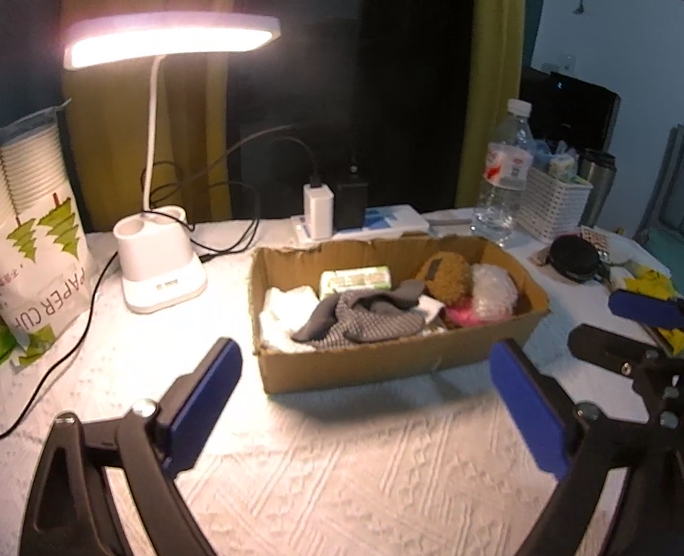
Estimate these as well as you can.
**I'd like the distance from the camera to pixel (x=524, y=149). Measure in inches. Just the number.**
13.9

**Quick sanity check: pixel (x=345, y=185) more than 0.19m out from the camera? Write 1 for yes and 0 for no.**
1

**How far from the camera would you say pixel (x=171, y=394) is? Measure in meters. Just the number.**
0.082

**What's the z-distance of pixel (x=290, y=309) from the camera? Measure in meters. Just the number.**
0.279

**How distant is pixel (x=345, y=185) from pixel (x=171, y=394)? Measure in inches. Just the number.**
13.4

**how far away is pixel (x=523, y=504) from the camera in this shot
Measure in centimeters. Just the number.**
17.1

